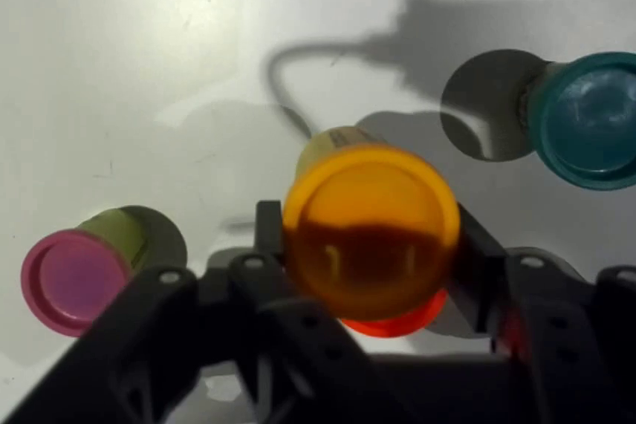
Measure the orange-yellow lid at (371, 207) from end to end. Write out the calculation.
True size ≈ 4.9 cm
Endpoints: (371, 144), (371, 319)
Apparent size = 319 − 144 = 175 px
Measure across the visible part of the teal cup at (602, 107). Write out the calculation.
True size ≈ 5.1 cm
Endpoints: (592, 54), (618, 187)
Apparent size = √((618 − 592)² + (187 − 54)²) = 136 px
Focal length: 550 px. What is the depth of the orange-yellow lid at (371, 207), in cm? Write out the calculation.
Distance from the camera = focal length × true size / apparent size = 550 × 4.9 / 175 = 15.4 cm
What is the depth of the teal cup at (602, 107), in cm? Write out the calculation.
Distance from the camera = focal length × true size / apparent size = 550 × 5.1 / 136 = 20.6 cm
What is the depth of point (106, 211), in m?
0.291
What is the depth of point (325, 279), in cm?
15.3
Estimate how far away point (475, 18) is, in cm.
24.9
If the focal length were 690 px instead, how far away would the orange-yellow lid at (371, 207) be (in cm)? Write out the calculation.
Distance from the camera = focal length × true size / apparent size = 690 × 4.9 / 175 = 19.3 cm
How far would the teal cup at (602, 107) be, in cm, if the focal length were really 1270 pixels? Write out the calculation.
Distance from the camera = focal length × true size / apparent size = 1270 × 5.1 / 136 = 47.6 cm
